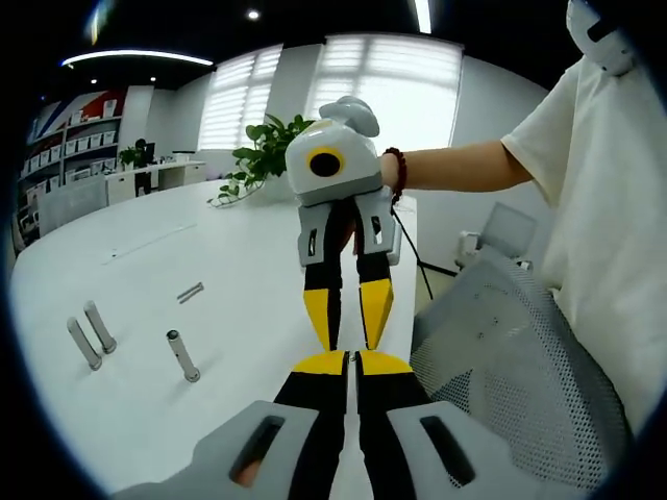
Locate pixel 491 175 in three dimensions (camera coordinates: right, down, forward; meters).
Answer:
(0.198, -0.108, 0.247)

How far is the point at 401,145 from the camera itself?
2146mm

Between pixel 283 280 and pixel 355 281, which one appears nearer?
pixel 283 280

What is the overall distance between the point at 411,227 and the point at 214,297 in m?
0.74

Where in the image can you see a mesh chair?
[500,345]

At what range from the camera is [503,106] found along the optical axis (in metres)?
1.49

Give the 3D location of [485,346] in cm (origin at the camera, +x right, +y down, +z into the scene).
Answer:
(15.7, 10.7, 20.2)

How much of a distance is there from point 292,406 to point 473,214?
2443 millimetres

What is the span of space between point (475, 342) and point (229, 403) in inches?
10.83

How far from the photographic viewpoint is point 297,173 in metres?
0.16

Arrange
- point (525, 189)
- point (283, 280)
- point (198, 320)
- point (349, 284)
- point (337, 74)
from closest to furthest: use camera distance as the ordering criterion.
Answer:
point (198, 320), point (283, 280), point (349, 284), point (525, 189), point (337, 74)

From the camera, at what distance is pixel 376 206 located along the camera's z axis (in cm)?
17.7

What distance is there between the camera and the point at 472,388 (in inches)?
7.15

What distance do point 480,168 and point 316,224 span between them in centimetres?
23.3

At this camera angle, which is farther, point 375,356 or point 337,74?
point 337,74

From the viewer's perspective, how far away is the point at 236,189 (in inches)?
26.01

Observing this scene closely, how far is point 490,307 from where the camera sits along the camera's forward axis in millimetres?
221

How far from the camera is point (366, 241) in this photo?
0.17 m
